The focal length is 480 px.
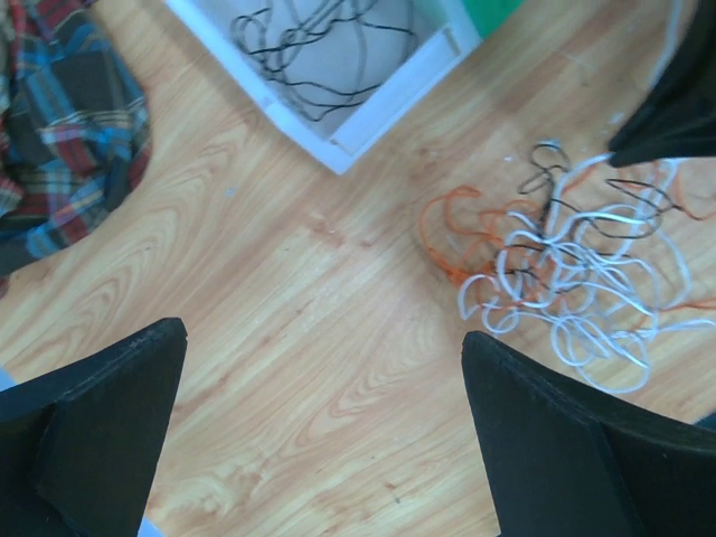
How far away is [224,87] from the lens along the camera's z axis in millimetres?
351

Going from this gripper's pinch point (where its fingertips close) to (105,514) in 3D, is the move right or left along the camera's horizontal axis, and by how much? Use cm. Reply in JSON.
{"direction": "left", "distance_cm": 4.1}

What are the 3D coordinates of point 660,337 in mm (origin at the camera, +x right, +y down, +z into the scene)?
(215, 49, 357)

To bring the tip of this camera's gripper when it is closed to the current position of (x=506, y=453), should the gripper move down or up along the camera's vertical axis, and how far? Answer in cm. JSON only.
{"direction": "down", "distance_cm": 2.2}

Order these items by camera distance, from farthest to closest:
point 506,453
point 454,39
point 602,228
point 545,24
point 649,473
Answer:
1. point 602,228
2. point 545,24
3. point 454,39
4. point 506,453
5. point 649,473

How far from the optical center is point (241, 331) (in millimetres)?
393

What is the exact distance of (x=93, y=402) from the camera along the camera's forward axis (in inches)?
3.49

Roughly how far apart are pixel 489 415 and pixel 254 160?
0.287 m

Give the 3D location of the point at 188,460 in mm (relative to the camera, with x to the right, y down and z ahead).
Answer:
(-155, 175, 428)

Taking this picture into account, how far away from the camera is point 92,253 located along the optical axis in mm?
392

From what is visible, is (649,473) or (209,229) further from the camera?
(209,229)

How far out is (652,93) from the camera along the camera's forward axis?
247 mm

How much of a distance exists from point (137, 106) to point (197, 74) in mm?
52

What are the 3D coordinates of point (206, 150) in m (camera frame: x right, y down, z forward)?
(-0.116, -0.090, 0.363)

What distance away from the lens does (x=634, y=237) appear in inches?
13.52

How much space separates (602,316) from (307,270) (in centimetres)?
21.8

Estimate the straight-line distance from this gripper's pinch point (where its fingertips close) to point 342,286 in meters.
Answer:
0.226

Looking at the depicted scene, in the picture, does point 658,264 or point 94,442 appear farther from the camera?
point 658,264

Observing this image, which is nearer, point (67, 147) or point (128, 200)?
point (67, 147)

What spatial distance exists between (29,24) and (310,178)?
231mm

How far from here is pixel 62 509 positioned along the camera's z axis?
79mm

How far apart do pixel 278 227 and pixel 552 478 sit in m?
0.304

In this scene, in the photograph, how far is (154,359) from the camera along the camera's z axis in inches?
4.77

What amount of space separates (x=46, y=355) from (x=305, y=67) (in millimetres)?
343

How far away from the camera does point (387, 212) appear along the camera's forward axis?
0.358 metres

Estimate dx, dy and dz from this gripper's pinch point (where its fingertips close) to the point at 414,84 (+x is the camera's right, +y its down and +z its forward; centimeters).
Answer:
(4.6, -13.4, 15.3)

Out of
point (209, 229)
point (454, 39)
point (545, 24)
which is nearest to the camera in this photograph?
point (454, 39)
